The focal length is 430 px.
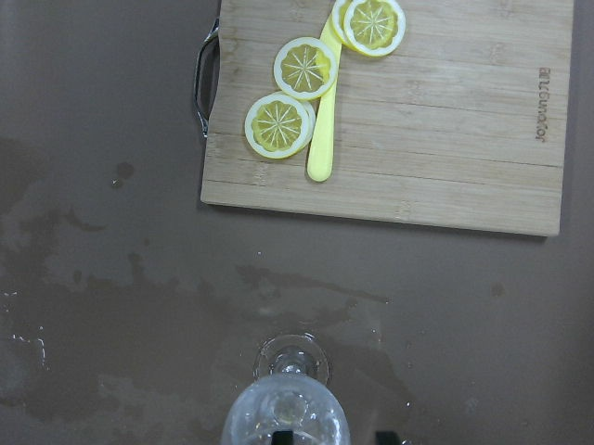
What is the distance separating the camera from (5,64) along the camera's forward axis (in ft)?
1.37

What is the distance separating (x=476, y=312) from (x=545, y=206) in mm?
116

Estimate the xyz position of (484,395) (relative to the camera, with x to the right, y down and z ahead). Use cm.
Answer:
(17.3, 16.2, 39.8)

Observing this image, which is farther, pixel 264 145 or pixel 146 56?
pixel 146 56

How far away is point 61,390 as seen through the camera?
0.40m

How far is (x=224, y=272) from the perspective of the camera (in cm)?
40.5

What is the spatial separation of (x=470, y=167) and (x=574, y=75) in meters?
0.14

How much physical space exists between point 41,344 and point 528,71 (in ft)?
1.71

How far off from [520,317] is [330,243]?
19.0 cm

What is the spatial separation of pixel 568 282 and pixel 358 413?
0.23 meters

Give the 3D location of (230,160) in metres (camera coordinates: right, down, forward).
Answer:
(-0.062, -0.055, 0.394)

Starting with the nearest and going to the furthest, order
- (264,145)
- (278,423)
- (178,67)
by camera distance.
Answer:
(278,423) < (264,145) < (178,67)

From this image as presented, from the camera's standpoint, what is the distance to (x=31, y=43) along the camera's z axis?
0.42m

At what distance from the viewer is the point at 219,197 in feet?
1.29

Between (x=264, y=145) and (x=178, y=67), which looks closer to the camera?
(x=264, y=145)

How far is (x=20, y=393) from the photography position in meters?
0.40

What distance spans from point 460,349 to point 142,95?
1.269 feet

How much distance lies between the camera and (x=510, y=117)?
0.39 m

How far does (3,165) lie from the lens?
0.41m

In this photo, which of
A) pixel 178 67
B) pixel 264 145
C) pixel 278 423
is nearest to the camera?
pixel 278 423

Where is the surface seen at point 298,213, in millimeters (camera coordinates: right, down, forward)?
(0, -7, 406)

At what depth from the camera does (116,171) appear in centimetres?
41.1
